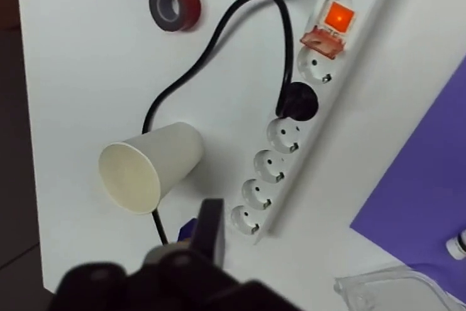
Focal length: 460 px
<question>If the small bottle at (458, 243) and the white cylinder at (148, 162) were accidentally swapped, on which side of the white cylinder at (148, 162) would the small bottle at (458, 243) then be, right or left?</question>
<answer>left</answer>
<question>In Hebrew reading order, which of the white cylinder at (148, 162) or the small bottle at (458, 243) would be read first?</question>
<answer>the small bottle</answer>
